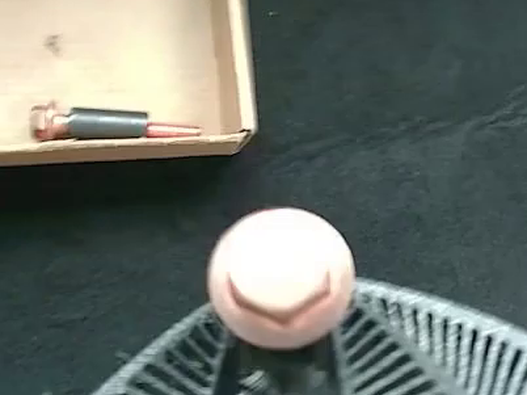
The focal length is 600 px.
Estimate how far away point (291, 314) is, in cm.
9.3
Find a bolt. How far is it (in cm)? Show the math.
Location: (282, 277)
Edge pixels: (281, 207), (281, 349)
Size in pixels = 349 - 207 = 142 px
True size ≈ 2.3 cm
Distance from the camera = focal length × true size / size in pixels = 600 × 2.3 / 142 = 9.7 cm
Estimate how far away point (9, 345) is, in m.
0.25
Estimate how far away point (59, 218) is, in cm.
26.0
